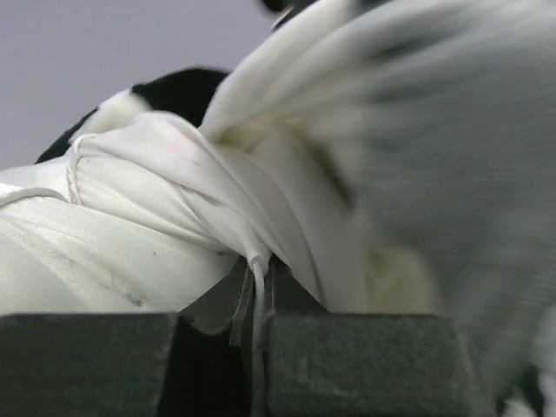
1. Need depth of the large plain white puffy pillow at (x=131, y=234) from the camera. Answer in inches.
4.8 in.
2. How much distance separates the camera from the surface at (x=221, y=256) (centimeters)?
12.9 cm.
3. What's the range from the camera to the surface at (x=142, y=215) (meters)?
0.126 m.
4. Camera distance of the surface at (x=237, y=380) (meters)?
0.062 m.
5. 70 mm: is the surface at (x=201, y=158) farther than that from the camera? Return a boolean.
True
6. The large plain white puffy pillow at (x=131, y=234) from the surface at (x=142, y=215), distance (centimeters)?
0.8 cm.
